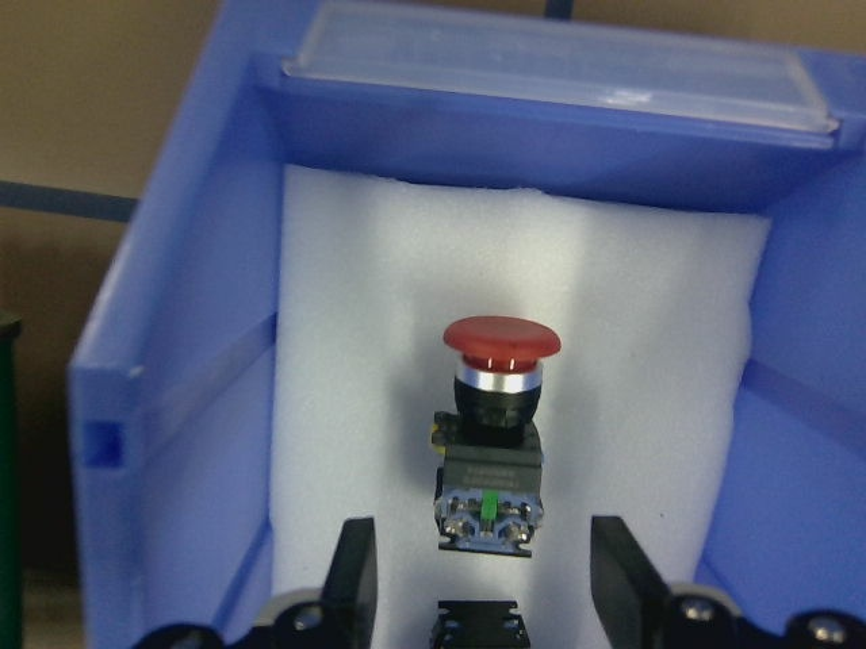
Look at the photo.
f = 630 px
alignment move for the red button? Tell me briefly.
Just 7 mm right and 49 mm up.
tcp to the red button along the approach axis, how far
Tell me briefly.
Estimated 44 mm.
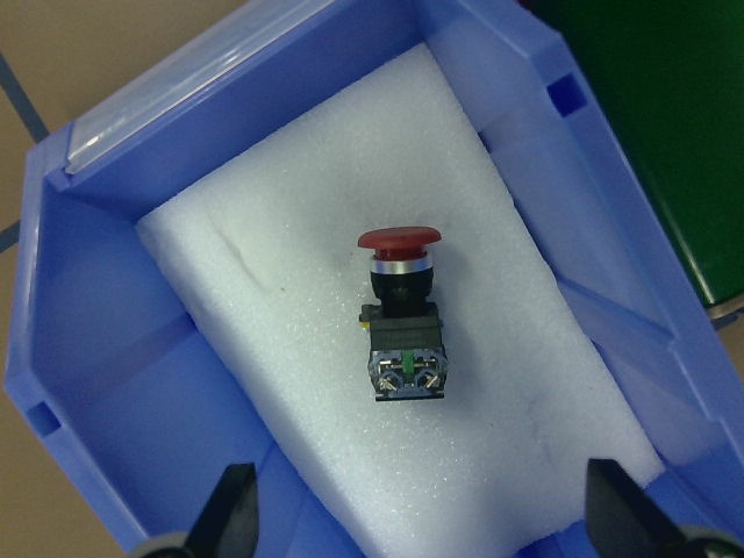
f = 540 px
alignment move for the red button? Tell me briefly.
Just 3 mm left and 66 mm up.
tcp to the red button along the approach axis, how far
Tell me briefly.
Estimated 82 mm.
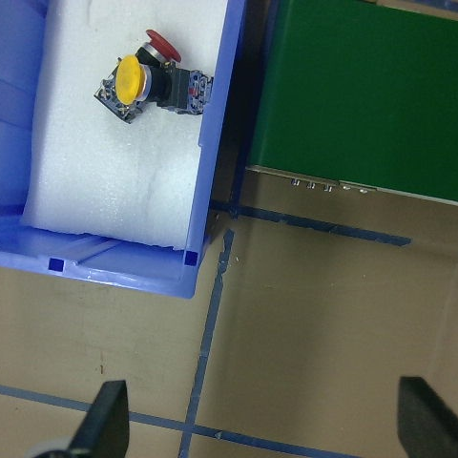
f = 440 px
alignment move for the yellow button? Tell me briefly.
Just 88 mm left and 162 mm up.
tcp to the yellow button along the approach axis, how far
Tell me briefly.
Estimated 207 mm.
